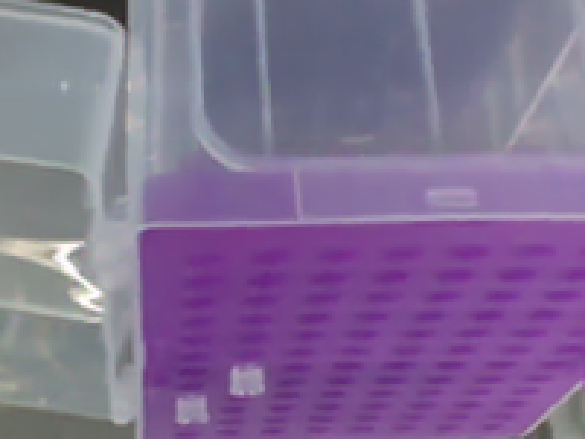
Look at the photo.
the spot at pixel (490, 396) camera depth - 242mm
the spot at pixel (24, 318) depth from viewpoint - 275mm
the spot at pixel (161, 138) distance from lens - 163mm
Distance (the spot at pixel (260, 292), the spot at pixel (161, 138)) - 30mm
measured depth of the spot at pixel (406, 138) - 168mm
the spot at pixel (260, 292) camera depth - 182mm
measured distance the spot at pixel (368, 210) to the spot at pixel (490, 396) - 91mm
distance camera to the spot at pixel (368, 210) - 162mm
